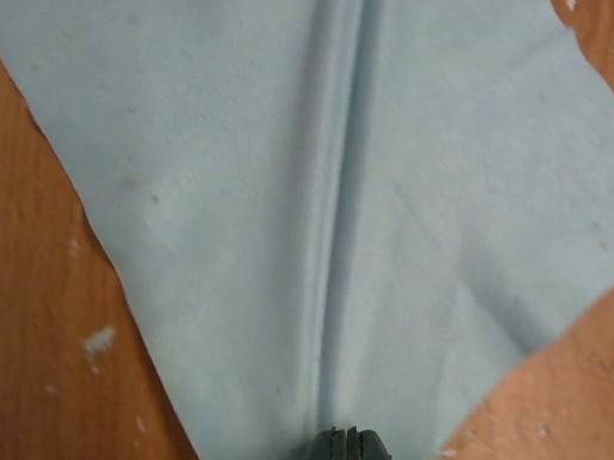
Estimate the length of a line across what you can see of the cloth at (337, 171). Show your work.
Actual span ≈ 12.3 cm
Opposite edges: (123, 278), (578, 52)
Span in the image = √((578 − 123)² + (278 − 52)²) = 508 px
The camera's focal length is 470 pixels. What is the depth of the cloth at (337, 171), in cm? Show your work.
Distance = focal length × actual span / span in the image = 470 × 12.3 / 508 = 11.4 cm
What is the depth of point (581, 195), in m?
0.113
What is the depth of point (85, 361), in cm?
9.4
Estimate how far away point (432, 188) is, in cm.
10.8
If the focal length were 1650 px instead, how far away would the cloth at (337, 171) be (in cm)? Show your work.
Distance = focal length × actual span / span in the image = 1650 × 12.3 / 508 = 40.0 cm
